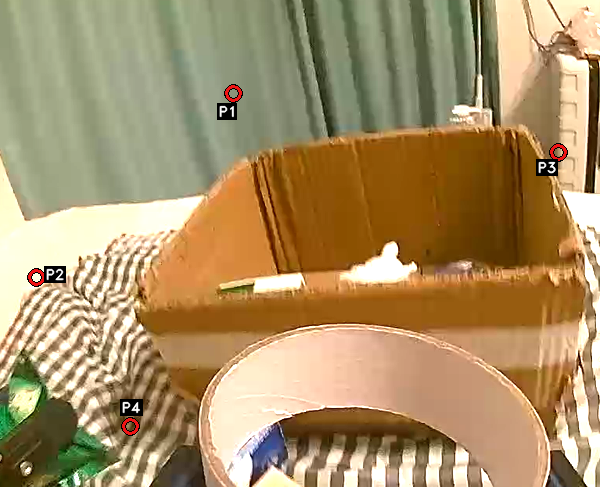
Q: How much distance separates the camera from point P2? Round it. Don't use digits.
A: Twenty-seven inches.
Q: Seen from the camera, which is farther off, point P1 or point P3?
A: Point P1.
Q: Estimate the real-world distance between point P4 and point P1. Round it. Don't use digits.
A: Sixty-four inches.
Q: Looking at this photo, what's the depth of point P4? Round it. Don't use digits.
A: Fifteen inches.
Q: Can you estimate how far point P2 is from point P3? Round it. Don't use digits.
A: Sixty-six inches.
